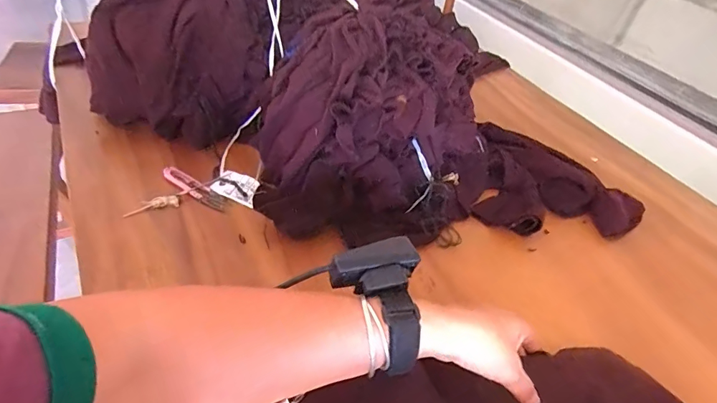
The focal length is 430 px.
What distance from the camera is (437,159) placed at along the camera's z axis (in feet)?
1.725

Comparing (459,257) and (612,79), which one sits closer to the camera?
(459,257)

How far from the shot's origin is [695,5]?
1.850 meters

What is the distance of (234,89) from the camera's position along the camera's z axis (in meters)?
0.544

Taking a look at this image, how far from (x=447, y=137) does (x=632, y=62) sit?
1.136 metres

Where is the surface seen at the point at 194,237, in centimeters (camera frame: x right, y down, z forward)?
(-17.6, 3.9, 45.5)

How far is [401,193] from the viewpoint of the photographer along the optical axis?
48.9cm

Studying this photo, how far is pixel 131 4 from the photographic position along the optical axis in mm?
538

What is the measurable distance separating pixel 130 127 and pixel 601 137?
667 mm

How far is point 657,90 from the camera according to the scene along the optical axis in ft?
4.109

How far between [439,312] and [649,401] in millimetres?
209

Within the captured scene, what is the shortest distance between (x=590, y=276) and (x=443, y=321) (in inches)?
10.86

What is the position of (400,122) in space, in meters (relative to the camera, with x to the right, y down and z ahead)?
(0.048, -0.090, 0.493)

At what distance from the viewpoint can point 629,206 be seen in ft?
1.832

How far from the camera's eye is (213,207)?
489 mm

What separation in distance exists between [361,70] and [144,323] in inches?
13.16

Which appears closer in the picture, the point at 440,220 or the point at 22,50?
the point at 440,220

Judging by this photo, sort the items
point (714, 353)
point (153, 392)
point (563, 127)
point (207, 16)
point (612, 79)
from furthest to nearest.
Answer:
point (612, 79) → point (563, 127) → point (207, 16) → point (714, 353) → point (153, 392)

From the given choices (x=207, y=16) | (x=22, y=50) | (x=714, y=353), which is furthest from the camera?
(x=22, y=50)

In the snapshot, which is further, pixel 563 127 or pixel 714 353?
pixel 563 127

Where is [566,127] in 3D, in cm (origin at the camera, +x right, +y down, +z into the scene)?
(32.1, -11.5, 67.6)

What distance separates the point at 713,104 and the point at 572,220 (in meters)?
0.943

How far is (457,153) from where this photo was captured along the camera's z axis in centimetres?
54.5
